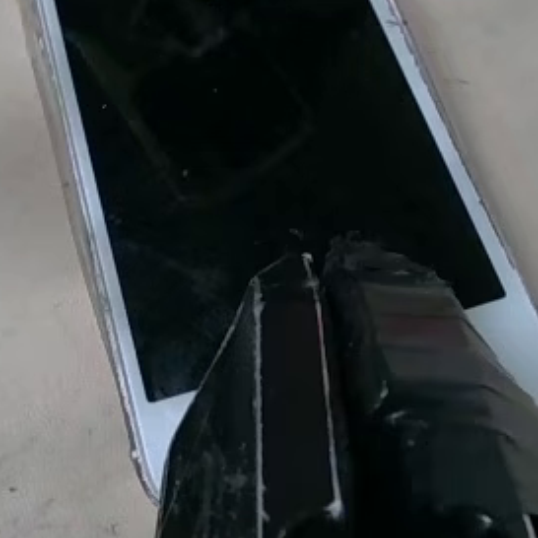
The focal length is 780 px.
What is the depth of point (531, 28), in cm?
12.9
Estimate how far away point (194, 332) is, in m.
0.11
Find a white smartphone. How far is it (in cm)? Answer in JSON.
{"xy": [257, 125], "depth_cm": 12.2}
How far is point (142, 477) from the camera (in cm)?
10.5
